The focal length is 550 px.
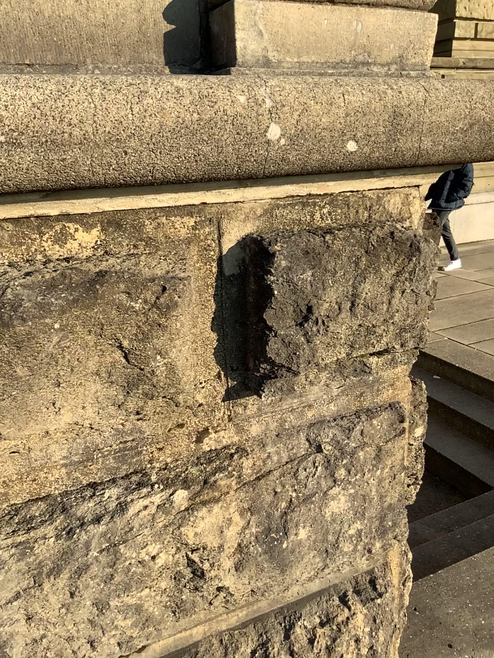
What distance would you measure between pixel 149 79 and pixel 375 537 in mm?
1071

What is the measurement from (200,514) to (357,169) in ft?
2.28

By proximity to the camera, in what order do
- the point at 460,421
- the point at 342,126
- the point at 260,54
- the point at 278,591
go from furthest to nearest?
the point at 460,421 > the point at 278,591 > the point at 260,54 > the point at 342,126

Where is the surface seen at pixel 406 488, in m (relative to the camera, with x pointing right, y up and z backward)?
(0.42, -0.44, -1.43)

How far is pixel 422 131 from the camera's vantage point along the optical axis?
92 cm

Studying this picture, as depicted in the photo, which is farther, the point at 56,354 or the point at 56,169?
the point at 56,354

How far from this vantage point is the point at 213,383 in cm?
106

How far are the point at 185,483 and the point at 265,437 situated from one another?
20cm

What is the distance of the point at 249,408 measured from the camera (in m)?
1.11

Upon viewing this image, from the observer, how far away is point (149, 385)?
922mm

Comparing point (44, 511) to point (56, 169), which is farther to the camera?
point (44, 511)

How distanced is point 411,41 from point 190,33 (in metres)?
0.41

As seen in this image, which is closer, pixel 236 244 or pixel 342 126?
pixel 342 126

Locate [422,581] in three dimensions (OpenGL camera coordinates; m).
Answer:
(0.71, -1.04, -2.19)

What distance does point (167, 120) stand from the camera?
0.74 m

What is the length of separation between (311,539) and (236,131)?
0.85 metres

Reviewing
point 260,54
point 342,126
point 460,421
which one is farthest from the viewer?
point 460,421

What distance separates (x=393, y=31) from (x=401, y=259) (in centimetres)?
42

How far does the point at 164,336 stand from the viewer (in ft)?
2.81

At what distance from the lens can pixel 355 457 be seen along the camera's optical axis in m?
1.20

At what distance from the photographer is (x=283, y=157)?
33.0 inches

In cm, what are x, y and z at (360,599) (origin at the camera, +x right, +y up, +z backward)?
(27, -67, -131)

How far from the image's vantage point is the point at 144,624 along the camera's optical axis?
1043 mm
